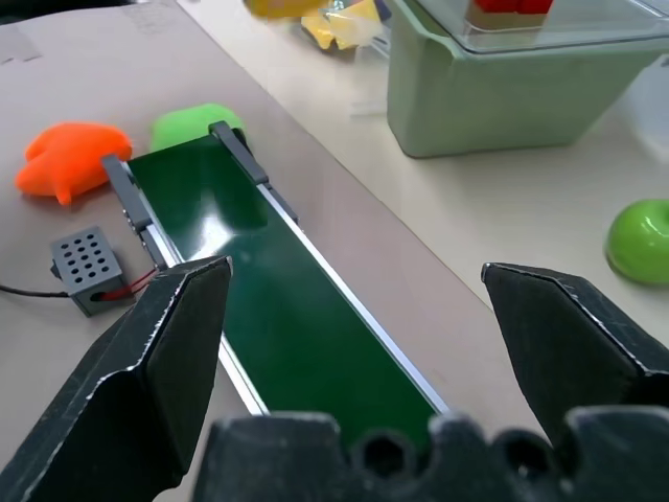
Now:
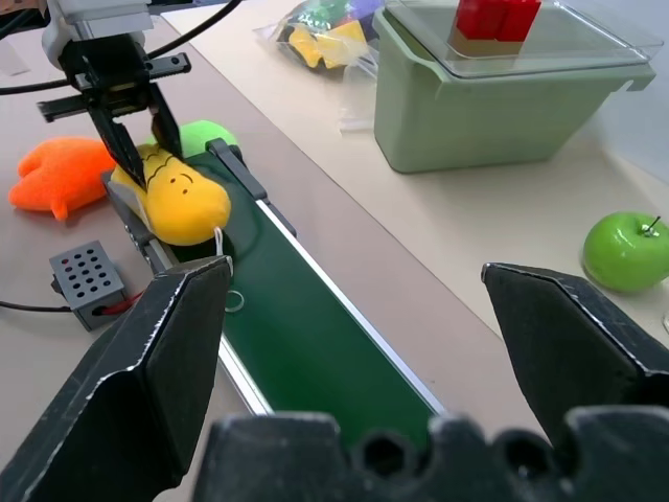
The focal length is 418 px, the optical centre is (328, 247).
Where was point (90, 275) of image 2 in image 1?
[89, 260]
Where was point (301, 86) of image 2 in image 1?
[312, 68]
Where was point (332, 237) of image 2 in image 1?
[339, 224]
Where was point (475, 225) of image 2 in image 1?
[490, 212]
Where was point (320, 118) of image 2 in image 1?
[330, 101]
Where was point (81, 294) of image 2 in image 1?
[79, 279]
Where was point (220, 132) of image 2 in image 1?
[224, 114]
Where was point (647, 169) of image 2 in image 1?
out of view
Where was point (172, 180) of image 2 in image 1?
moved
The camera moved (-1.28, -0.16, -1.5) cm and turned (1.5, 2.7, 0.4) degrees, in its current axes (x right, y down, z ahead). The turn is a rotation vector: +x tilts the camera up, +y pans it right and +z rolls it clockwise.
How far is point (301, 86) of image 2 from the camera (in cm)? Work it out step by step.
Match in image 1: (312, 68)
Lens distortion: small
With the camera's turn undone = (312, 68) rotated by (-1.5, -2.7, -0.4) degrees = (291, 80)
Parallax in x = 291 - 301 = -10 px
Pixels from centre = 291 - 328 = -37 px
Depth = (focal length × move right - pixels from centre × move ahead) / parallax = (418 × (-1.28) - (-37) × (-1.5)) / (-10) = (-535.04 - 55.5) / (-10) = -590.54 / (-10) = 59.1 cm
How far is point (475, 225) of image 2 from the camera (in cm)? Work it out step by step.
Match in image 1: (490, 212)
Lens distortion: small
With the camera's turn undone = (490, 212) rotated by (-1.5, -2.7, -0.4) degrees = (467, 222)
Parallax in x = 467 - 475 = -8 px, too small to triangulate
Estimated depth ≈ 44.4 cm
